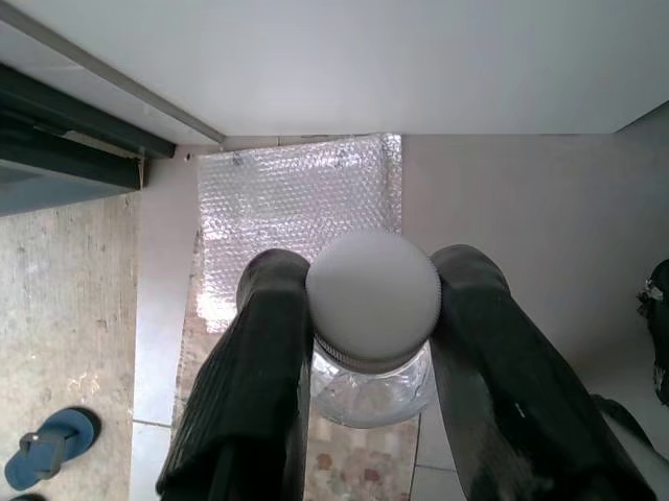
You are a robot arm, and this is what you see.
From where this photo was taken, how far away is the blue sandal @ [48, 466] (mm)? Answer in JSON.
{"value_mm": 806}
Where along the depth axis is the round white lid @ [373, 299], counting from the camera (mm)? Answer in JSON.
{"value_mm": 80}
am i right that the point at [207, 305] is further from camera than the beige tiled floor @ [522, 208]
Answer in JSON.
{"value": true}
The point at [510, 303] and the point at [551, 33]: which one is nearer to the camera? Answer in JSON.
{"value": "point at [510, 303]"}
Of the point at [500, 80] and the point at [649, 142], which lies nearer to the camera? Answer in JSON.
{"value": "point at [500, 80]"}
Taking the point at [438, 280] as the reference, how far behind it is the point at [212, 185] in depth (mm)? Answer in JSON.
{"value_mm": 605}
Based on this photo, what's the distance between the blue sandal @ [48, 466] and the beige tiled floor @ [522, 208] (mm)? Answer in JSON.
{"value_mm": 965}
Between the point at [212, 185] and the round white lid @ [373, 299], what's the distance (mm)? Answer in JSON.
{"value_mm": 653}
